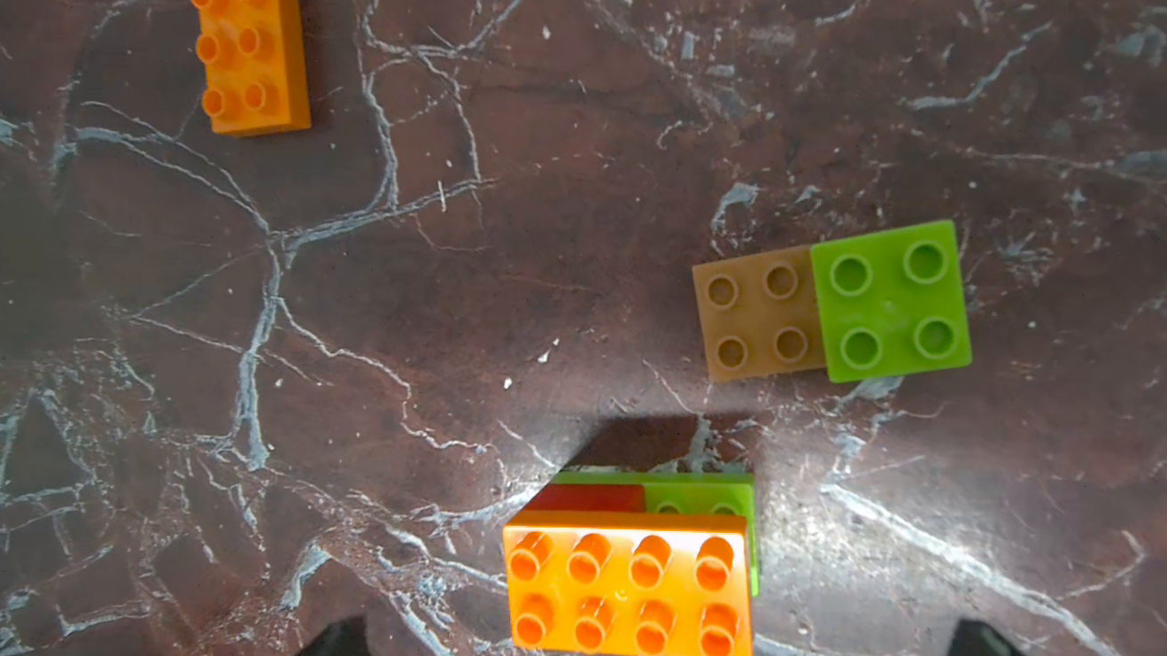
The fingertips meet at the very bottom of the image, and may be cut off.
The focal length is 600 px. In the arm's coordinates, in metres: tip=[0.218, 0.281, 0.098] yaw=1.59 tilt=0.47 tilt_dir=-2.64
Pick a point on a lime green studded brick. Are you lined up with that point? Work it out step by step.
Lime green studded brick: at (889, 278)
Where the gripper would land: (707, 519)
Offset right in the picture ≈ 0.041 m
Offset up in the picture ≈ 0.055 m
Picture right, in the arm's axes = (cos(yaw), sin(yaw)) = (cos(1.59), sin(1.59)) = (-0.019, 1.000)
Picture up, in the arm's axes = (-sin(yaw), cos(yaw)) = (-1.000, -0.019)
Move = offset right × picture right + offset up × picture up = 0.041 × (-0.019, 1.000) + 0.055 × (-1.000, -0.019) = (-0.056, 0.040) m
Goal = tip + move = (0.218, 0.281) + (-0.056, 0.040) = (0.162, 0.321) m
Distance to move = √((-0.056)² + 0.040²) = 0.069 m
Lined up (within 0.02 m)? 0.069 ≥ 0.02, so no
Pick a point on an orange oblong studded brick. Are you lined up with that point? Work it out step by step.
Orange oblong studded brick: at (245, 1)
Where the gripper would land: (707, 519)
Offset right in the picture ≈ -0.151 m
Offset up in the picture ≈ 0.137 m
Picture right, in the arm's axes = (cos(yaw), sin(yaw)) = (cos(1.59), sin(1.59)) = (-0.019, 1.000)
Picture up, in the arm's axes = (-sin(yaw), cos(yaw)) = (-1.000, -0.019)
Move = offset right × picture right + offset up × picture up = -0.151 × (-0.019, 1.000) + 0.137 × (-1.000, -0.019) = (-0.134, -0.154) m
Goal = tip + move = (0.218, 0.281) + (-0.134, -0.154) = (0.084, 0.127) m
Distance to move = √((-0.134)² + (-0.154)²) = 0.204 m
Lined up (within 0.02 m)? 0.204 ≥ 0.02, so no
